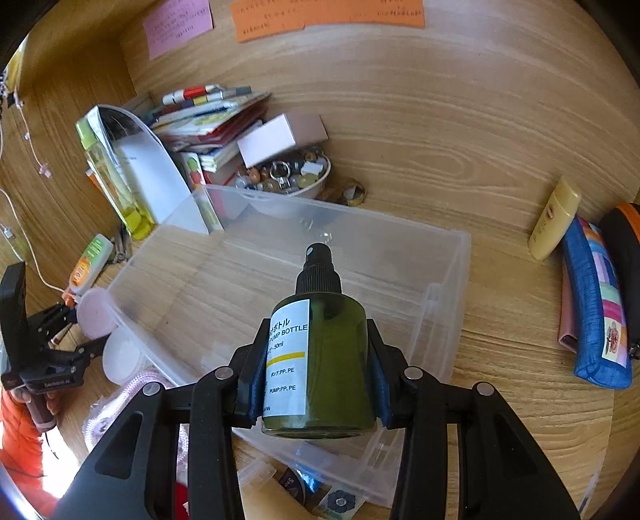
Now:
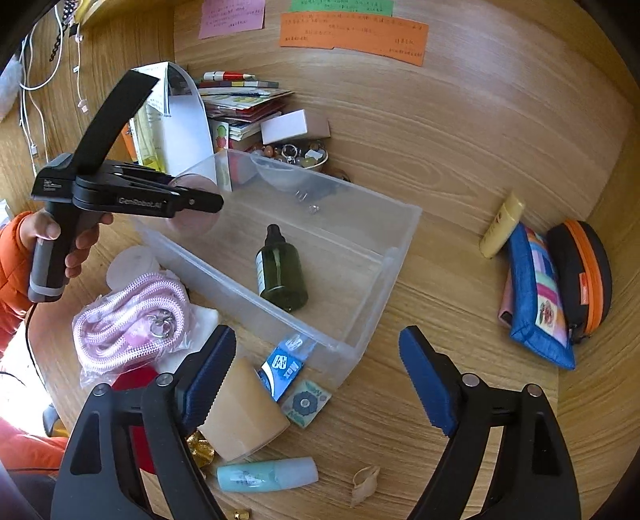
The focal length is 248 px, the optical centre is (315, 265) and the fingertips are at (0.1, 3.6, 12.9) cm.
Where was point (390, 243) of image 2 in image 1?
[430, 278]
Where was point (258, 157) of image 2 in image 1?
[244, 190]
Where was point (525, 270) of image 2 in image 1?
[588, 284]
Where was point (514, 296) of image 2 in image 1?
[577, 317]
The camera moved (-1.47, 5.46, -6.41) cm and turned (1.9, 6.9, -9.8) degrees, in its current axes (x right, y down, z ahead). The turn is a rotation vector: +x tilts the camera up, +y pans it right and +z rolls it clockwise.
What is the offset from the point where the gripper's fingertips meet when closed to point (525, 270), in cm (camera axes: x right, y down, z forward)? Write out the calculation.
Match in image 1: (588, 284)
Lens distortion: too large to triangulate
Depth: about 20.6 cm
Right of the camera: about 23.8 cm
Down from the camera: about 0.5 cm
From the fingertips = (right, down, depth) - fingertips = (23.8, 0.5, 20.6) - (0.1, 3.6, 12.9) = (23.7, -3.1, 7.7) cm
Is that point where the fingertips would close? no
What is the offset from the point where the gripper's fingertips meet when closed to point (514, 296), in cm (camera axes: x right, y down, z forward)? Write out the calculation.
Match in image 1: (577, 317)
Lens distortion: too large to triangulate
Depth: about 20.6 cm
Right of the camera: about 21.8 cm
Down from the camera: about 3.3 cm
From the fingertips = (right, down, depth) - fingertips = (21.8, 3.3, 20.6) - (0.1, 3.6, 12.9) = (21.7, -0.3, 7.7) cm
Is that point where the fingertips would close? no
